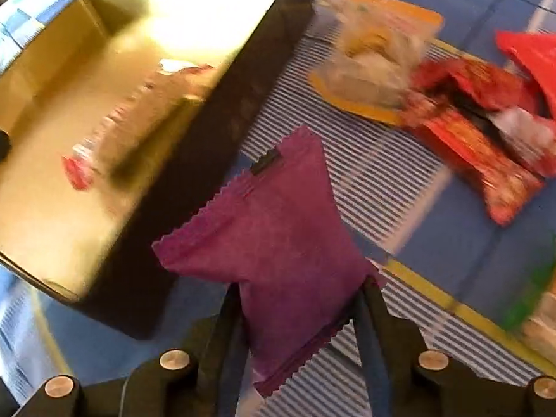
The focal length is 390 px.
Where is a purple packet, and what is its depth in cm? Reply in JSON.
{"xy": [273, 236], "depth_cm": 10.2}
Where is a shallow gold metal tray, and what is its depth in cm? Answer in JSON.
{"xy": [52, 232], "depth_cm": 22.5}
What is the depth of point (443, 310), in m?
0.157
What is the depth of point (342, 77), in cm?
20.5
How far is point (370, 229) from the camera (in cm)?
18.6
